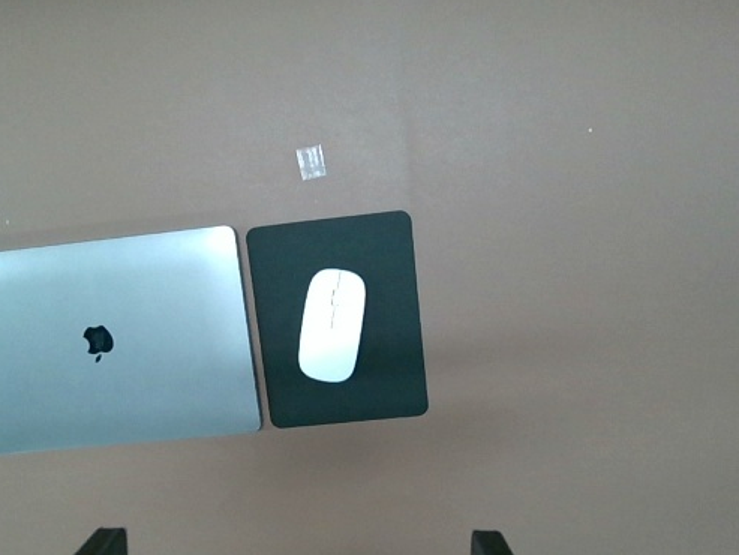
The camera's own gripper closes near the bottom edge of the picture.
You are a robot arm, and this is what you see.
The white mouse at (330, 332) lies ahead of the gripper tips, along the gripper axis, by 0.420 m.
